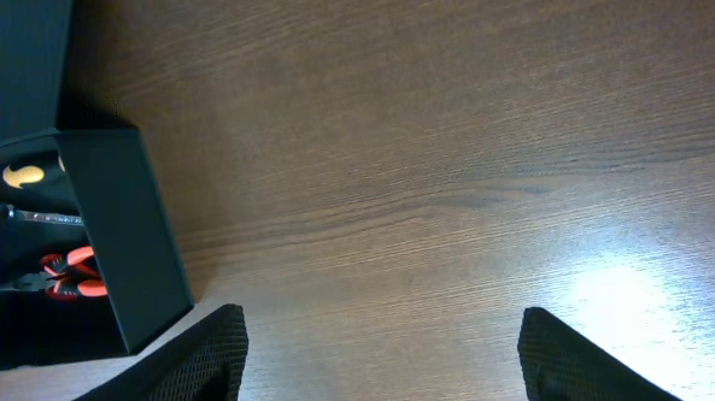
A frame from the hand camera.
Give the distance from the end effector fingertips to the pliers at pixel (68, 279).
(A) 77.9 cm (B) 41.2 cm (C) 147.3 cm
(B)
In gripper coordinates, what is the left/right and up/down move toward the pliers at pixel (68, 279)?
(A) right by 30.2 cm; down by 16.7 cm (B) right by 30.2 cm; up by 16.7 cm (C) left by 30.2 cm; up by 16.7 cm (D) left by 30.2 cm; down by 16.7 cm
(D)
